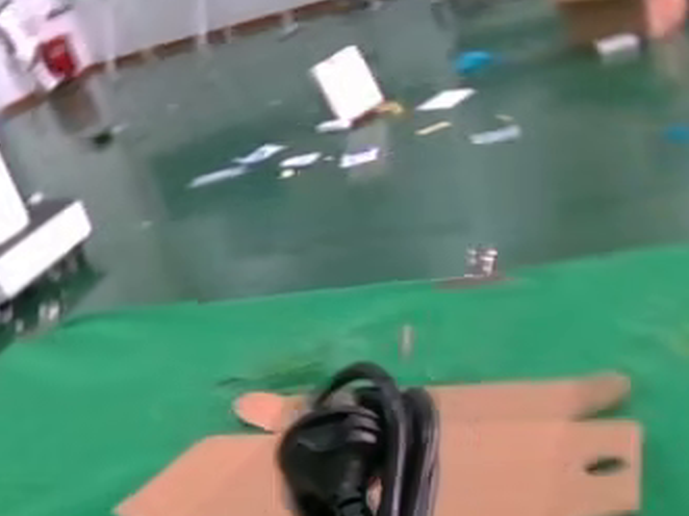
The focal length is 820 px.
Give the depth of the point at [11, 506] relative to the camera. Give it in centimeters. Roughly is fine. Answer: 65 centimeters
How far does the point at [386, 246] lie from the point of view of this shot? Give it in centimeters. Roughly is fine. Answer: 285 centimeters
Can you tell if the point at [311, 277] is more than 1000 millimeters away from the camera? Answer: yes
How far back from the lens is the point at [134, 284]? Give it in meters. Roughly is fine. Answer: 3.12 meters
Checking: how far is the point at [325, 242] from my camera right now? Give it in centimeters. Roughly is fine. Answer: 303 centimeters
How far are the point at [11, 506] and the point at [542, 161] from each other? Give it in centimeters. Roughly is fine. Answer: 282 centimeters
